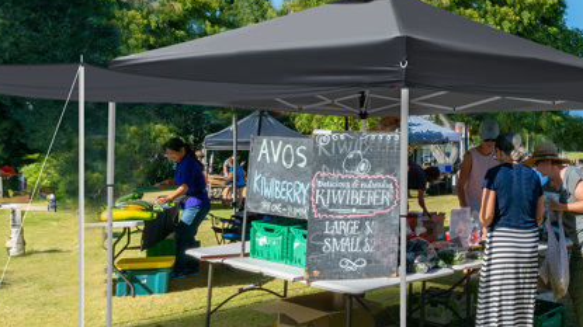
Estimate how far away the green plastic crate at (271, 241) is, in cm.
555.9
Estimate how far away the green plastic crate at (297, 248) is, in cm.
531.6
